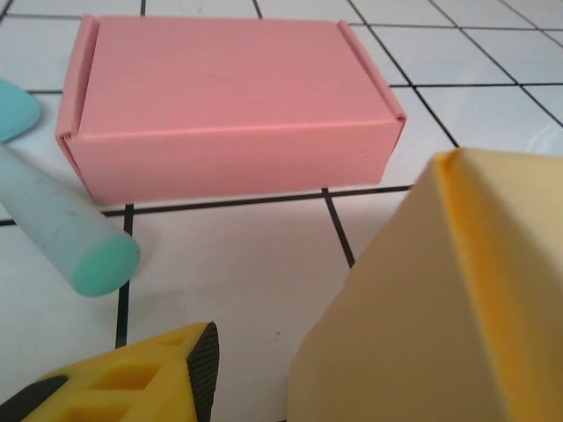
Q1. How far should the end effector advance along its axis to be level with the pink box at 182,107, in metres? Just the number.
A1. 0.089

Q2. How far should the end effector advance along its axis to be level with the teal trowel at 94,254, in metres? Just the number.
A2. 0.028

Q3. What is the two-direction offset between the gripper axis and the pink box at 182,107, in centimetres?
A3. left by 4.5 and up by 4.6

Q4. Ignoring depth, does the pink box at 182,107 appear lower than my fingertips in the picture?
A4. no

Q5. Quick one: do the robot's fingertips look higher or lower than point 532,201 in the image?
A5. lower

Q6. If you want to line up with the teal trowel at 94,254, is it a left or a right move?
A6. left

